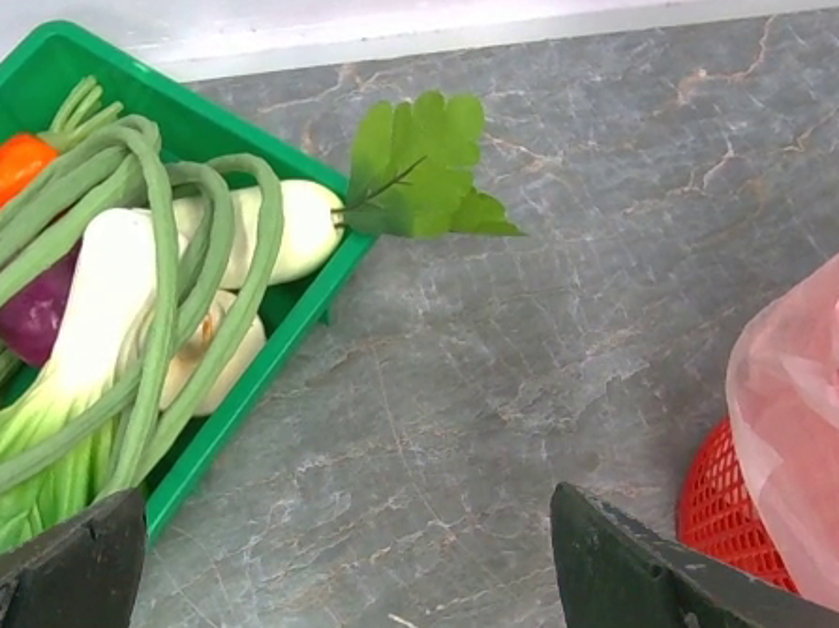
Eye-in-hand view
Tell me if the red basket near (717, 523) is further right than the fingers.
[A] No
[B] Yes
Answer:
[B] Yes
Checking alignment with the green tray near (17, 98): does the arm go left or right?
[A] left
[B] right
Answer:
[A] left
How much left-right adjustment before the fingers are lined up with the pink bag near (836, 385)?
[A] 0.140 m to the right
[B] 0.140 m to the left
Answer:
[A] 0.140 m to the right
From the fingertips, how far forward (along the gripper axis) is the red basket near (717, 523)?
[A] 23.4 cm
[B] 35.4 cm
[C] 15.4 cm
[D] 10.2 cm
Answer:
[D] 10.2 cm
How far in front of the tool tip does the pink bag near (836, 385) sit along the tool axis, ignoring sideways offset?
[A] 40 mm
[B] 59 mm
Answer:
[B] 59 mm
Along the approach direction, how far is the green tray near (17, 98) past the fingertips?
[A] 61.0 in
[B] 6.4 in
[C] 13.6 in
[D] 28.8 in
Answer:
[C] 13.6 in
